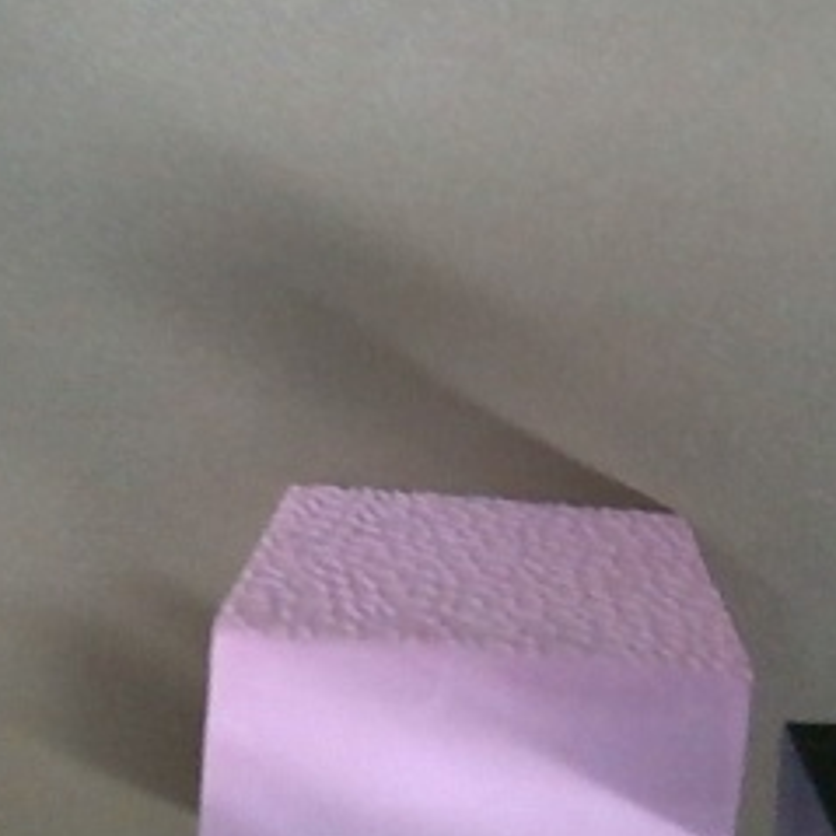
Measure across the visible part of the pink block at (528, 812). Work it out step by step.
Real span: about 6.0 cm
Edges: (203, 790), (733, 826)
Apparent span = sqrt((733 - 203)^2 + (826 - 790)^2) = 531 px
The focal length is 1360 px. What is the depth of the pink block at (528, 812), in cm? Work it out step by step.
Depth = focal length * real span / apparent span = 1360 * 6.0 / 531 = 15.4 cm
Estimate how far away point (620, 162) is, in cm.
20.3
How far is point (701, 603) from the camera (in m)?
0.172
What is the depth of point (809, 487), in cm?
21.0
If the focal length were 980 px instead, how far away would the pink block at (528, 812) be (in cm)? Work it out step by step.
Depth = focal length * real span / apparent span = 980 * 6.0 / 531 = 11.1 cm
